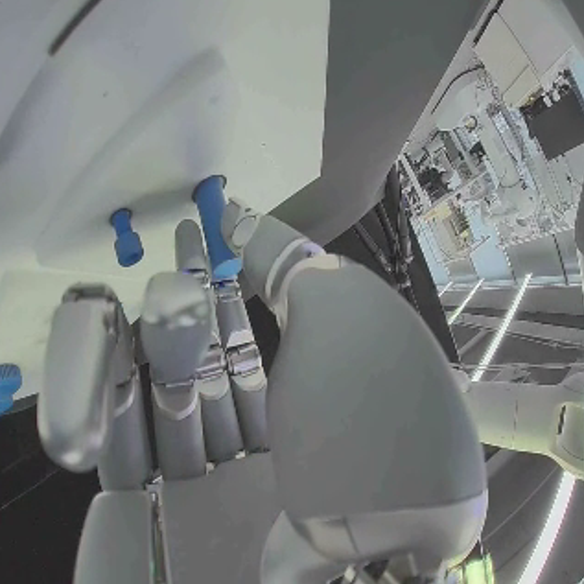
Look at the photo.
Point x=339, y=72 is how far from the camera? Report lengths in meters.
0.119m
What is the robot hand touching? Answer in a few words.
A blue peg-like knob
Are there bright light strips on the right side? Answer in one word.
Yes
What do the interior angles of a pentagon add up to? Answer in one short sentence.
The interior angles of a pentagon add up to 540 degrees.
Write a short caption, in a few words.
Robot hand reaching for a panel
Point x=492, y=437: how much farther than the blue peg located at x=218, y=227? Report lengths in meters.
0.174m
